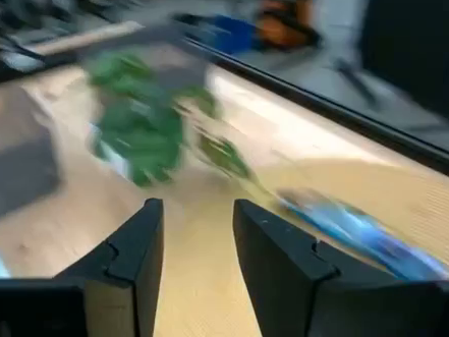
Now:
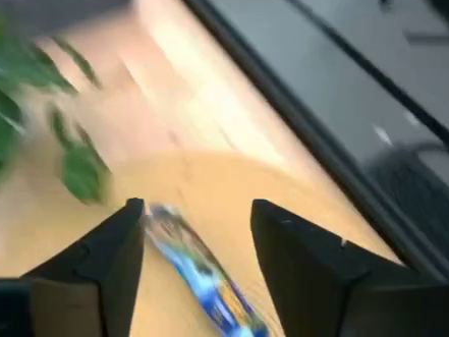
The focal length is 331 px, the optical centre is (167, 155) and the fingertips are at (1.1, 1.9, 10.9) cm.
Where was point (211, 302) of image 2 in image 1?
[377, 240]
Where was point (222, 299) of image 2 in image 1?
[390, 235]
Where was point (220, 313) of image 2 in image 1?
[393, 246]
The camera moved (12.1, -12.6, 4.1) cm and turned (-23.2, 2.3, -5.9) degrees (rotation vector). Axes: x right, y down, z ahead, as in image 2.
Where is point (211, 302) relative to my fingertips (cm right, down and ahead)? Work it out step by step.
In image 1: (377, 240)
Lens distortion: small
Corrected for the turn = (377, 240) rotated by (23.2, -2.3, 5.9) degrees = (350, 123)
Parallax in y = 123 - 302 = -179 px
Pixels from centre = 123 - 155 = -32 px
Depth = (focal length × move down - pixels from centre × move ahead) / parallax = (331 × (-12.6) - (-32) × 4.1) / (-179) = (-4170.6 - (-131.2)) / (-179) = -4039.4 / (-179) = 22.6 cm
Right of the camera = (x - centre x) × depth / focal length = (211 - 167) × 22.6 / 331 = 3.0 cm
Down from the camera = (y - centre y) × depth / focal length = (302 - 155) × 22.6 / 331 = 10.0 cm
From the fingertips = (right, down, depth) - fingertips = (3.0, 10.0, 22.6) - (1.1, 1.9, 10.9) = (1.9, 8.1, 11.7) cm
Between the fingers? no
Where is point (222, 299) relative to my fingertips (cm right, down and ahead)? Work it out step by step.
In image 1: (390, 235)
Lens distortion: small
Corrected for the turn = (390, 235) rotated by (23.2, -2.3, 5.9) degrees = (363, 120)
Parallax in y = 120 - 299 = -179 px
Pixels from centre = 120 - 155 = -35 px
Depth = (focal length × move down - pixels from centre × move ahead) / parallax = (331 × (-12.6) - (-35) × 4.1) / (-179) = (-4170.6 - (-143.5)) / (-179) = -4027.1 / (-179) = 22.5 cm
Right of the camera = (x - centre x) × depth / focal length = (222 - 167) × 22.5 / 331 = 3.7 cm
Down from the camera = (y - centre y) × depth / focal length = (299 - 155) × 22.5 / 331 = 9.8 cm
From the fingertips = (right, down, depth) - fingertips = (3.7, 9.8, 22.5) - (1.1, 1.9, 10.9) = (2.6, 7.9, 11.6) cm
Between the fingers? no
